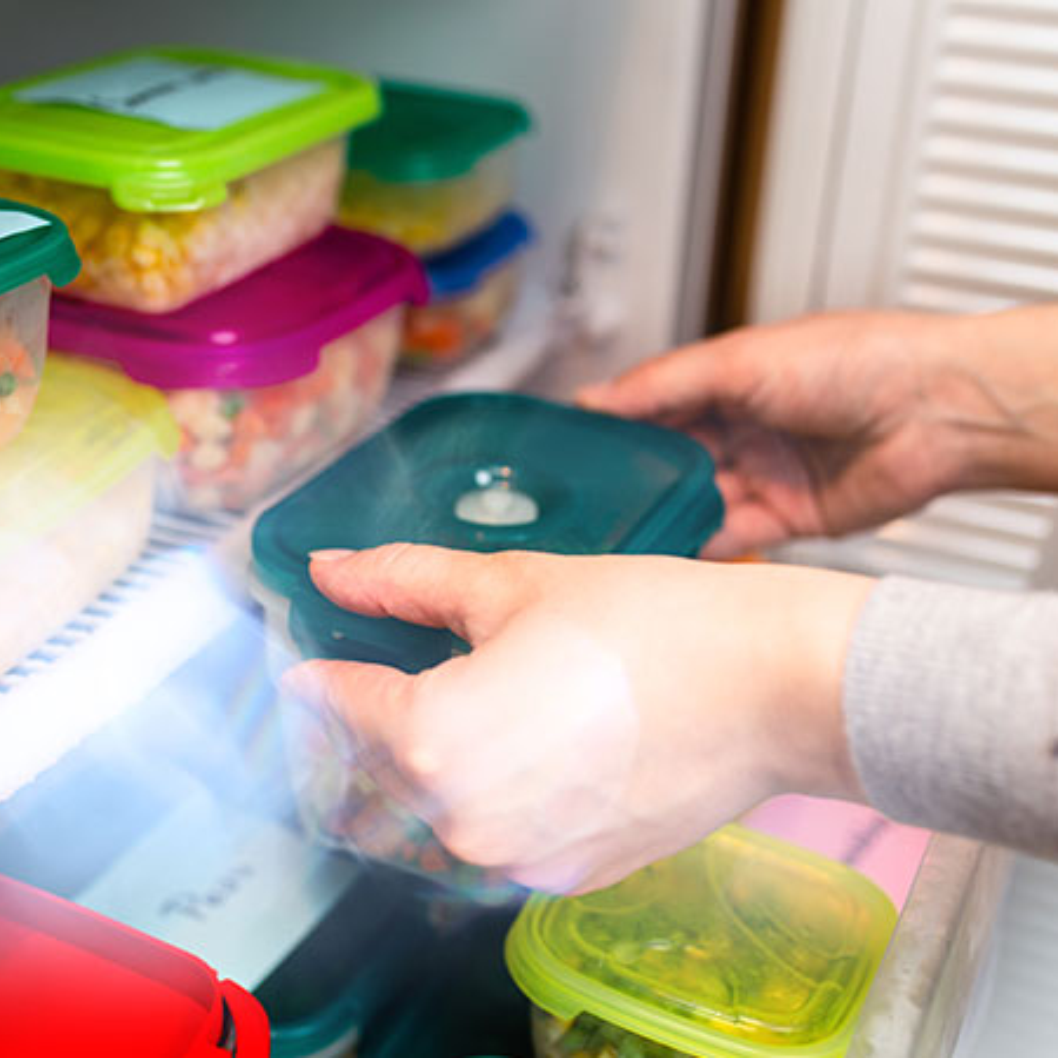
So how far is the lime green lid near <156, 123> from the refrigerator shelf near <106, 654> (cm)? Digits only. 20.5
Find the real distance, not the image one, between the point at <986, 372> and the pink container lid near <248, 318>. (in cm) Digits only. 30.5
How far does the camera sit from the pink container lid near <248, 318> (cm)? Digits only. 81.2
